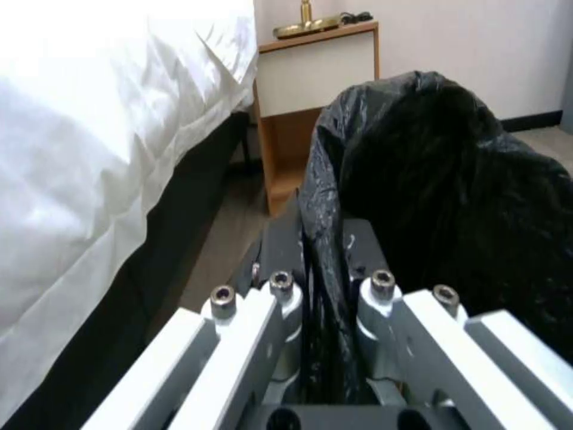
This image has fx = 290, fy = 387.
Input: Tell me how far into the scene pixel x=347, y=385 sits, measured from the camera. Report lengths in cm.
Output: 9.2 cm
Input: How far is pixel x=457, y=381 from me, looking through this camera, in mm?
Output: 61 mm
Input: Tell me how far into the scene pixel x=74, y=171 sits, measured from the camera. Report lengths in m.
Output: 0.251 m
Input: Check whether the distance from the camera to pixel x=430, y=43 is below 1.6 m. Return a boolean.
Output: True
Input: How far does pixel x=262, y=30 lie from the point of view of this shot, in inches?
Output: 47.8 in
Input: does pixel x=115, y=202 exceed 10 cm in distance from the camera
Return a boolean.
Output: True
